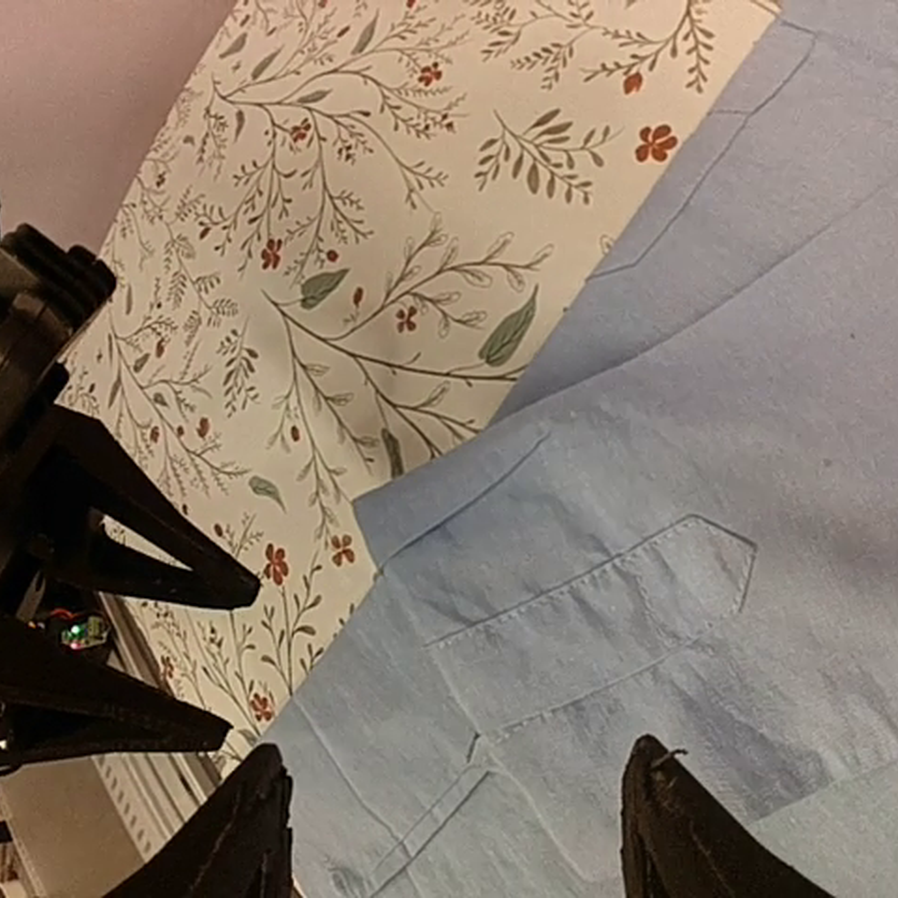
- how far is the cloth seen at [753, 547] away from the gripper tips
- 123 millimeters in a straight line.
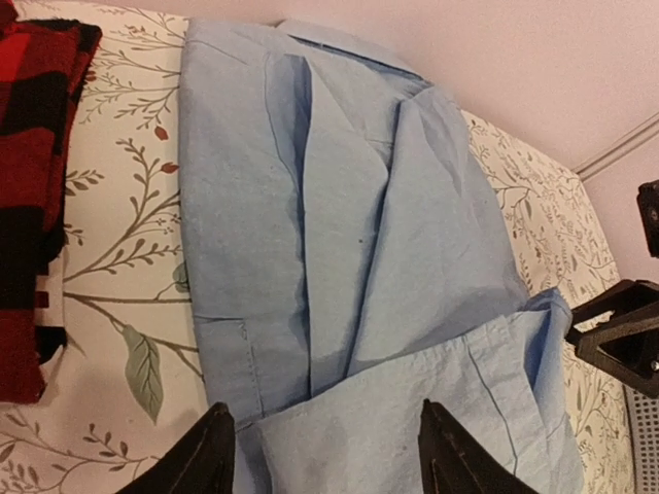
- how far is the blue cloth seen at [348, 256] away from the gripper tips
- 101 millimeters in a straight line.
